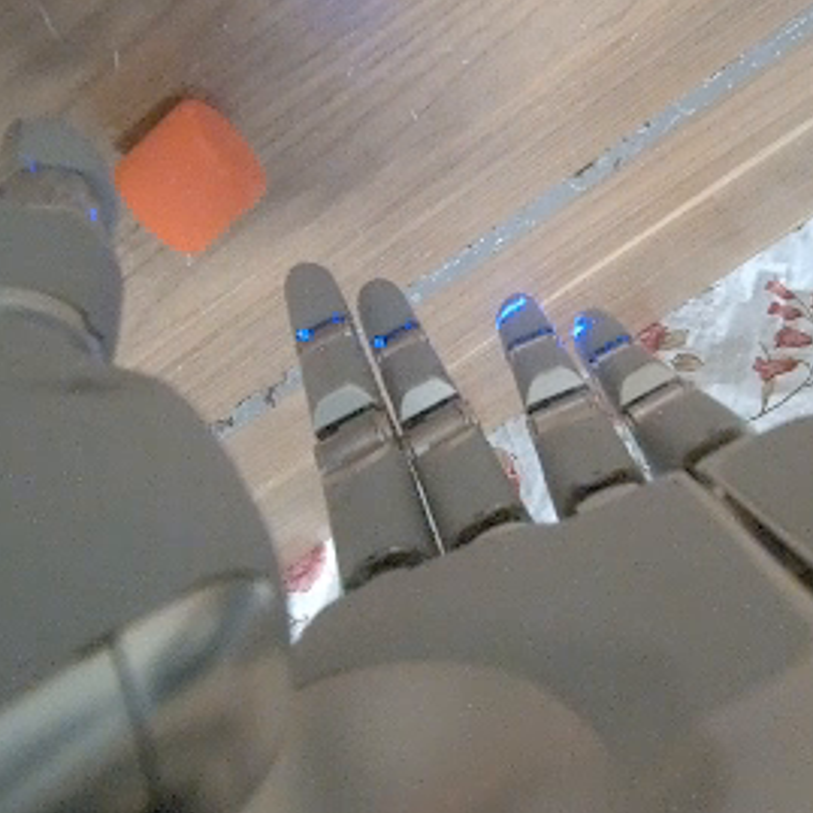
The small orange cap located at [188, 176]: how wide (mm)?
Probably around 30 mm.

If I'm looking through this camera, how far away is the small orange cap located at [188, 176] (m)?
0.16 m or so.

